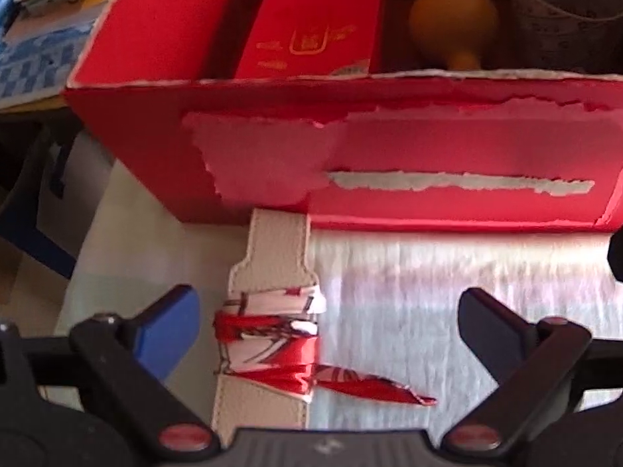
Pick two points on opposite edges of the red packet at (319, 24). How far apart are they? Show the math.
Actual span: about 8.3 cm
Opposite edges: (251, 28), (380, 21)
Span in pixels = sqrt((380 - 251)^2 + (28 - 21)^2) = 129 px
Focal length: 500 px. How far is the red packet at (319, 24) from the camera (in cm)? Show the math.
Distance = focal length * actual span / span in pixels = 500 * 8.3 / 129 = 32.2 cm
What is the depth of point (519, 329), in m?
0.10
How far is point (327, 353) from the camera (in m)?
0.25
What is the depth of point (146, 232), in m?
0.30
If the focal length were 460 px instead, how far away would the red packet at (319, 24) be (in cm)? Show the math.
Distance = focal length * actual span / span in pixels = 460 * 8.3 / 129 = 29.6 cm
